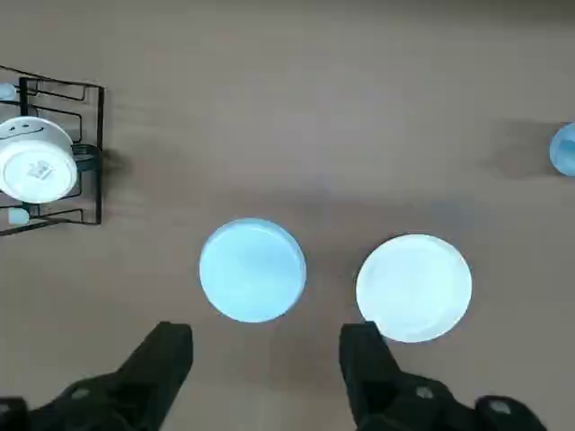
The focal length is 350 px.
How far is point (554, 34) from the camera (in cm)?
50.3
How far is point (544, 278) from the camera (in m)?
0.565
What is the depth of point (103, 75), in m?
0.555
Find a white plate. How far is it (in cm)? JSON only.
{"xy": [414, 280], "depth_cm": 57.3}
